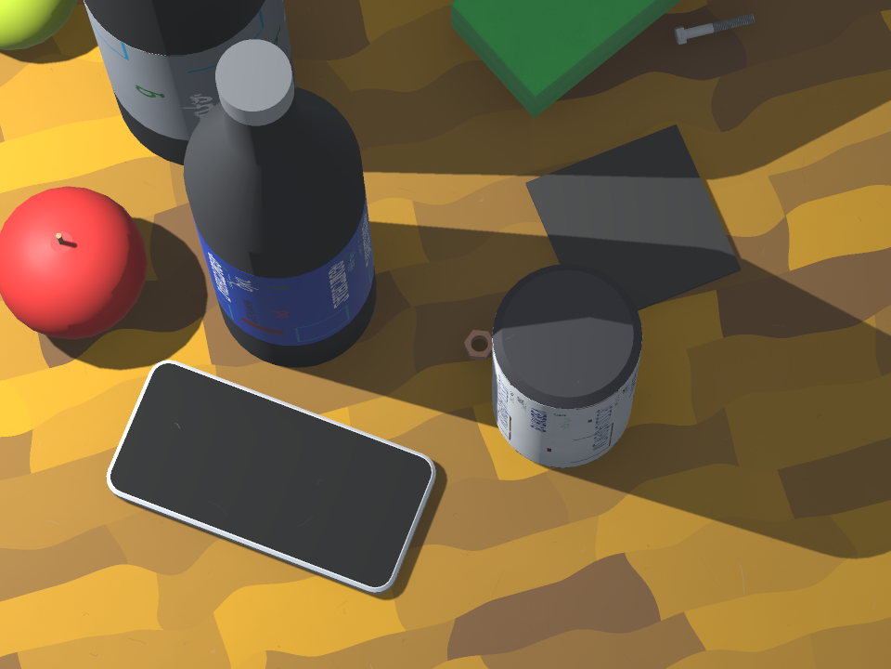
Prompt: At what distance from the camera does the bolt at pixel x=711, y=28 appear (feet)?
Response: 5.2

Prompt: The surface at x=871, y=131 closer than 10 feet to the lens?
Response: Yes

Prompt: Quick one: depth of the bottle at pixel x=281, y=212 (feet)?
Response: 4.4

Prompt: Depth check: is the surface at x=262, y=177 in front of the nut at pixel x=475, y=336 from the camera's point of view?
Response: Yes

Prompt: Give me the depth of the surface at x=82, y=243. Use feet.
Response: 4.9

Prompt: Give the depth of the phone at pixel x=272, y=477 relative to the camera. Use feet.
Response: 5.0

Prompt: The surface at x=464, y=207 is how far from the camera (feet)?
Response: 5.2

